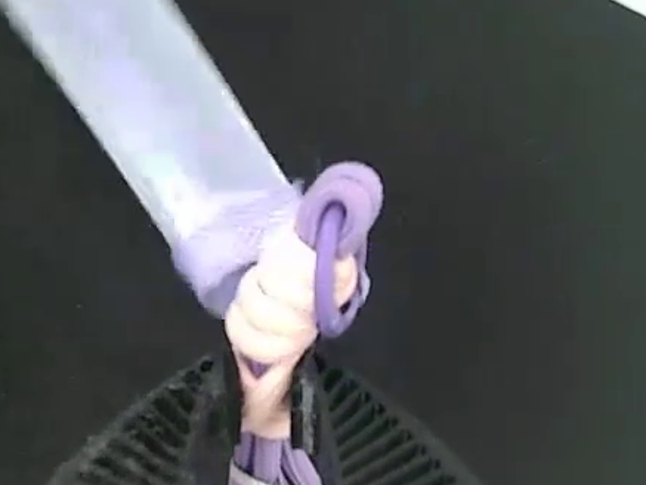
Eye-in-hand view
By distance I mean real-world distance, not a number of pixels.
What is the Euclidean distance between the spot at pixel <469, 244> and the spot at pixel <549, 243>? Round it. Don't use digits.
Four centimetres.
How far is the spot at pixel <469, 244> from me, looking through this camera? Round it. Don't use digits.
Twenty-six centimetres.
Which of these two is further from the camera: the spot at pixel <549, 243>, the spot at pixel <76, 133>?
The spot at pixel <549, 243>.
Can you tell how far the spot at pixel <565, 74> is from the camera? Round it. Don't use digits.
Twenty-nine centimetres.
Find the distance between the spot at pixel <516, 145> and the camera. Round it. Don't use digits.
Twenty-seven centimetres.
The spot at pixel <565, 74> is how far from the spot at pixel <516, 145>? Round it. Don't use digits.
Four centimetres.
